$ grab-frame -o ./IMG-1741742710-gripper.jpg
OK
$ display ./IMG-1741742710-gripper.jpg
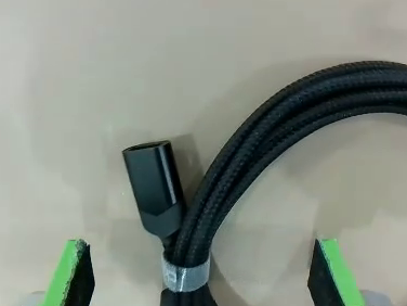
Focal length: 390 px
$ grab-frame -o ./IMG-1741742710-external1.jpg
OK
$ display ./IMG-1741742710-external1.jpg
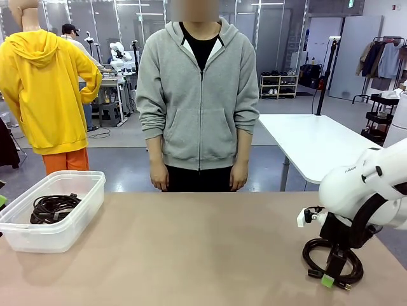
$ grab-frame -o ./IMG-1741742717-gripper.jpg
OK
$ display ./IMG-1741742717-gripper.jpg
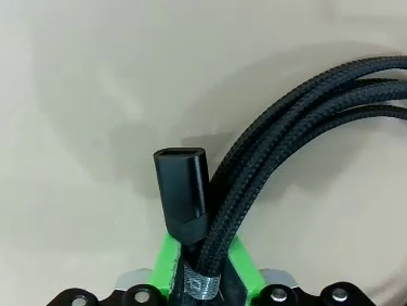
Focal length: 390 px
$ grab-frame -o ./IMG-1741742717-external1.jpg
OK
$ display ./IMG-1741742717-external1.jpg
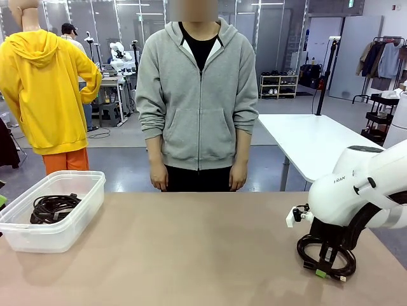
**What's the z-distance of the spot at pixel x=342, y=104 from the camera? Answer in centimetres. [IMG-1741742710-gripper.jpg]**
~12.1 cm

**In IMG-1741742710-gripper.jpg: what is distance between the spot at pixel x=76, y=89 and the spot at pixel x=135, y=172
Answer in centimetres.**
~4.0 cm

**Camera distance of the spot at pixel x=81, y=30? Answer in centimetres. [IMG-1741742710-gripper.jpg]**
~13.5 cm

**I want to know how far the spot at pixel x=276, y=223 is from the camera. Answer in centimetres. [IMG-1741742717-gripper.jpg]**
~16.0 cm

